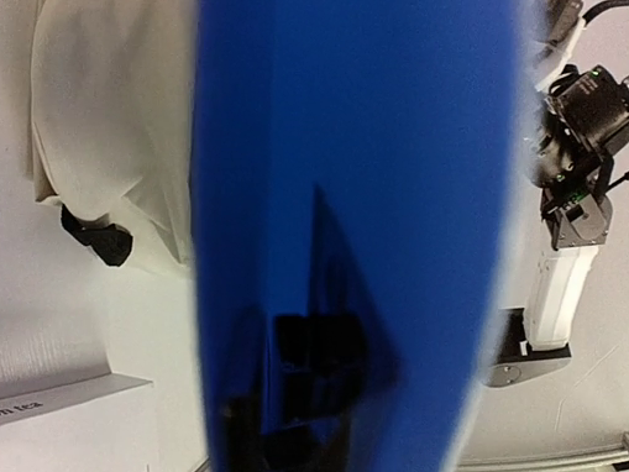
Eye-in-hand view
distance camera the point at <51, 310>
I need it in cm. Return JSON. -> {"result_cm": 25.4}
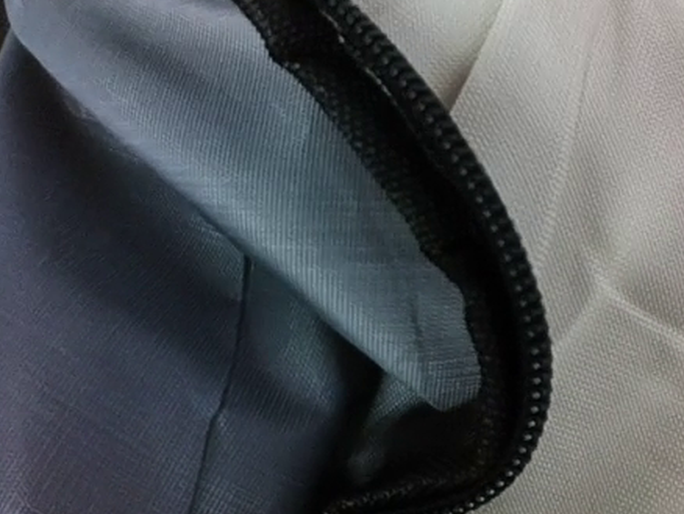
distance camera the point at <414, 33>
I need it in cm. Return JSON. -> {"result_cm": 15.1}
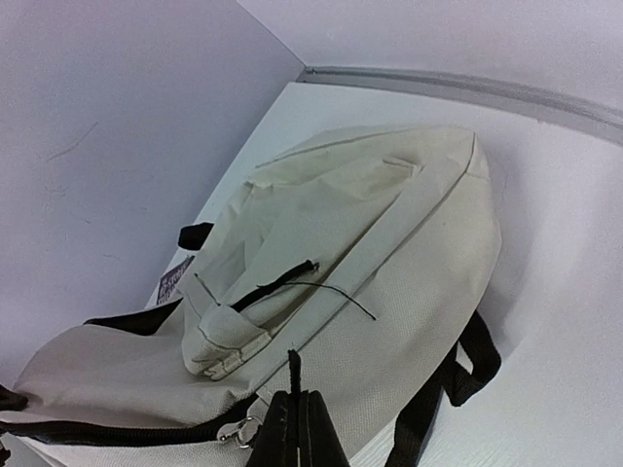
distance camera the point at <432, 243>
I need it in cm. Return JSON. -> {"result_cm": 18.1}
